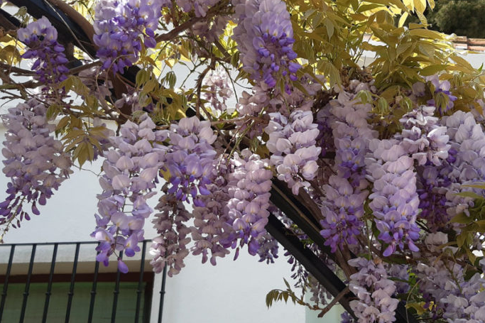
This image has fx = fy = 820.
lens-to-surface at (122, 153) distance:
4.6 ft.
lens-to-hanging flower raceme @ (128, 189) distance:
4.5 ft.
lens-to-surface at (402, 78) distance:
5.3 ft.
lens-to-surface at (188, 134) distance:
4.7 ft.
lens-to-surface at (274, 77) distance:
4.8 ft.
measured distance the hanging flower raceme @ (128, 189) to the surface at (122, 153):
0.2 ft.
measured distance the surface at (402, 78) to the surface at (274, 77):
0.9 ft.
